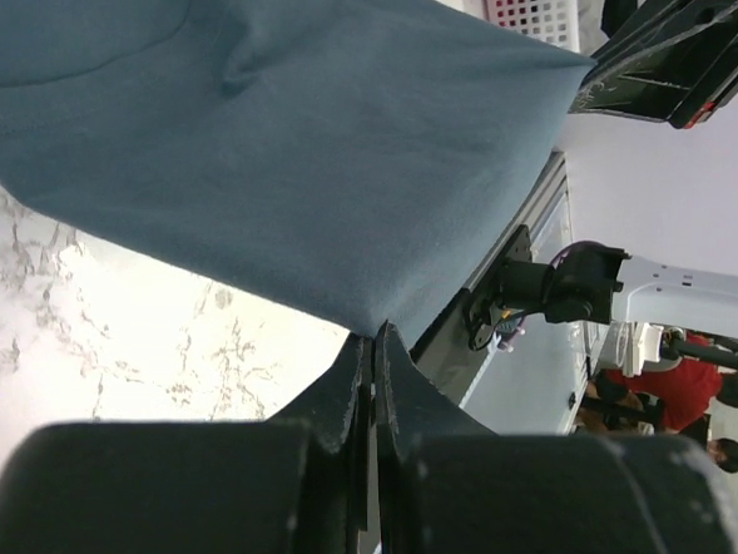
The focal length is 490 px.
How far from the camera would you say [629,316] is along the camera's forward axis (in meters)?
0.53

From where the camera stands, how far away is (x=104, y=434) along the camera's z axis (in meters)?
0.03

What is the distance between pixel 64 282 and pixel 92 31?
0.383ft

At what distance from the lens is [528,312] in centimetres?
61.5

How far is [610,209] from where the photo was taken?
0.82 metres

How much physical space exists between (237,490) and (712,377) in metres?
3.45

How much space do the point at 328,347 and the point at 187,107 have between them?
0.719 ft

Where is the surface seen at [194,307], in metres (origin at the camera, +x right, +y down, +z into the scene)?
(-0.103, 0.018, 0.293)

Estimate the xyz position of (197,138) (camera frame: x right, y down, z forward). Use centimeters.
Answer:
(-7.6, -6.1, 21.6)

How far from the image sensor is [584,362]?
1.08 metres

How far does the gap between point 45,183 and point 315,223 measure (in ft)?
0.38

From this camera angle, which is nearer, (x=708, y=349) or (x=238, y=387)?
(x=238, y=387)

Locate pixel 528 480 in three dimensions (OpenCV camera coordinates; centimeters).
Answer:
(1.0, 1.3, 3.2)

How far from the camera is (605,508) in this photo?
0.100 feet

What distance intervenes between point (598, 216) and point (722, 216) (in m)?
0.18

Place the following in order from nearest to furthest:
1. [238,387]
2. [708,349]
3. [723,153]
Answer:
[238,387], [723,153], [708,349]

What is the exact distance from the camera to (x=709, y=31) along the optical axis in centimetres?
26.1

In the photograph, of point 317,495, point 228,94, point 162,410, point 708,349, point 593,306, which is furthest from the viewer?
point 708,349

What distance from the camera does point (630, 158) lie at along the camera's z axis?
2.490 ft

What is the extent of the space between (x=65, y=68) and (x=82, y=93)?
0.01 metres

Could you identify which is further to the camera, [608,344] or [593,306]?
[608,344]

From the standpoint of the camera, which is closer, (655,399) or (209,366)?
(209,366)

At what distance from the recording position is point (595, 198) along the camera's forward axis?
83.1 cm
